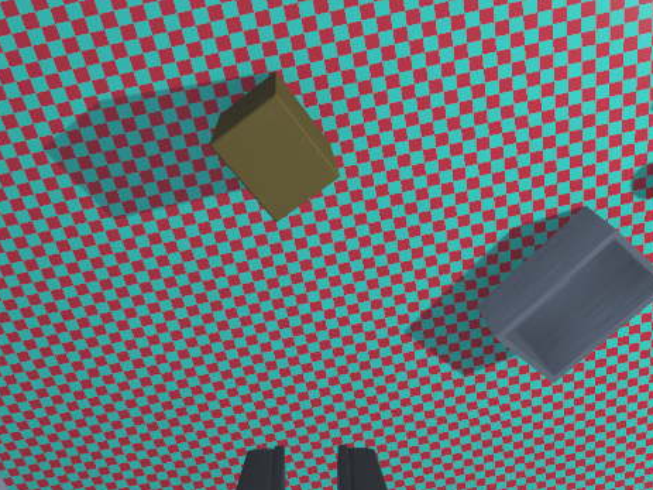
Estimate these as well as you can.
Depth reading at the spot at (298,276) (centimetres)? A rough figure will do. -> 40 centimeters
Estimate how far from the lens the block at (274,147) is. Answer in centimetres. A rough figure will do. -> 30 centimeters
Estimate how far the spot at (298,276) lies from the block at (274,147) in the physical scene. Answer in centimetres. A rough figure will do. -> 13 centimeters
